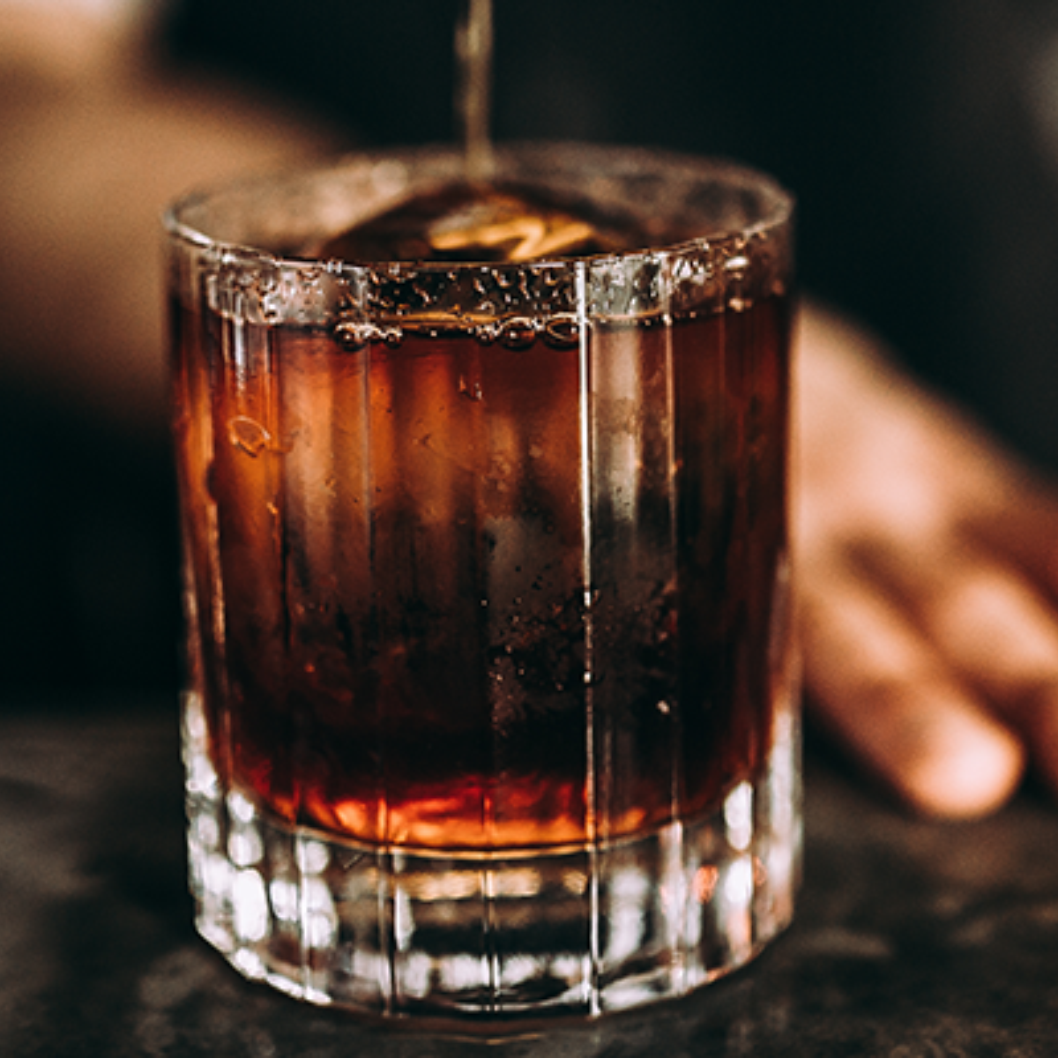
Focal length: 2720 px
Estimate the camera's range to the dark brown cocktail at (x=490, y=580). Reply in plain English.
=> That's 32.4 cm.
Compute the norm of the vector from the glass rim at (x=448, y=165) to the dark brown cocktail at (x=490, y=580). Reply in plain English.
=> I'd say 8.0 cm.
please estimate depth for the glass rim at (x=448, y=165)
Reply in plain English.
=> Roughly 37.9 cm from the viewpoint.
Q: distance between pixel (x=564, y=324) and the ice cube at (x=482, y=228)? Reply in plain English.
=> Somewhere around 2.0 cm.
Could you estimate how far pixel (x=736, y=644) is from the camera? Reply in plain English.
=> About 34.5 cm.
